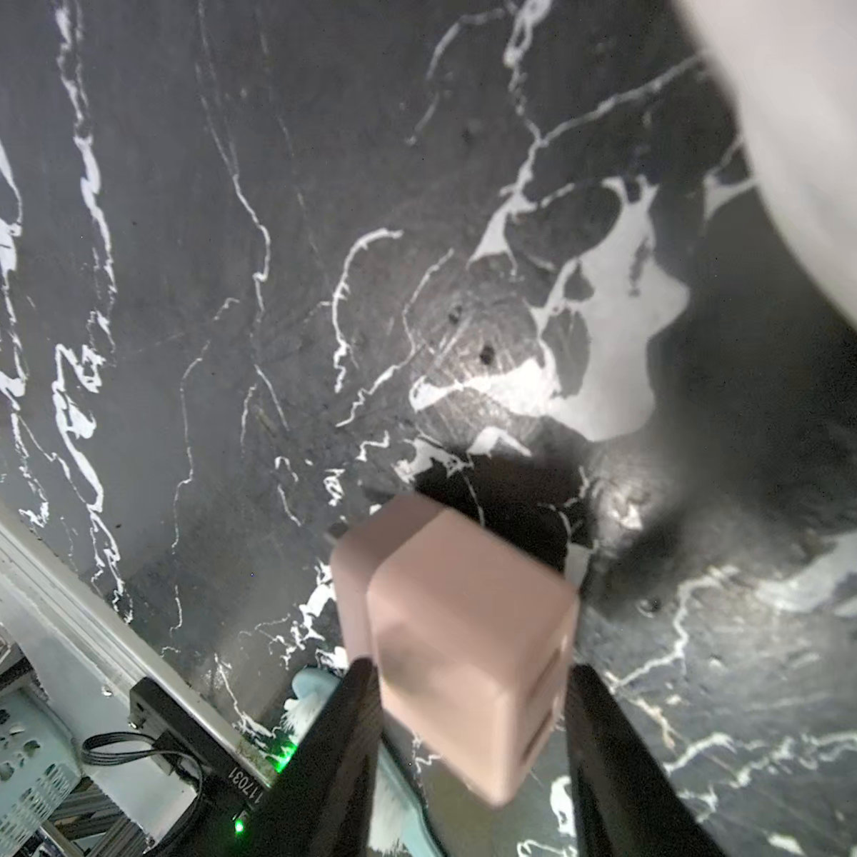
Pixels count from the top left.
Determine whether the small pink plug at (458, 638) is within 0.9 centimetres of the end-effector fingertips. no
